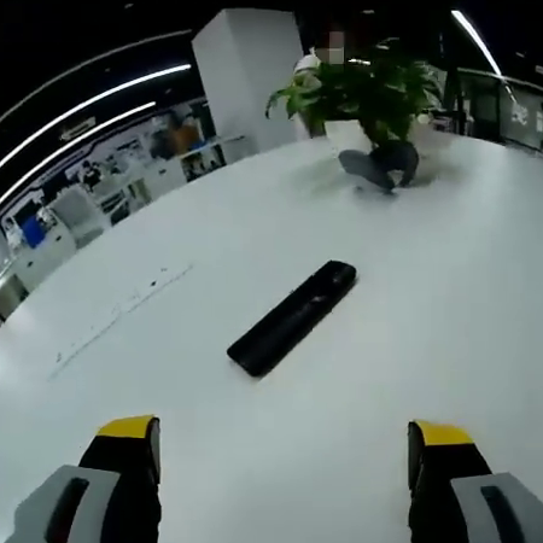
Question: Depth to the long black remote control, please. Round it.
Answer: 9 inches

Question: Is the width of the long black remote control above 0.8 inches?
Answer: yes

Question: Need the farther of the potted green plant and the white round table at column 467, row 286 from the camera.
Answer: the potted green plant

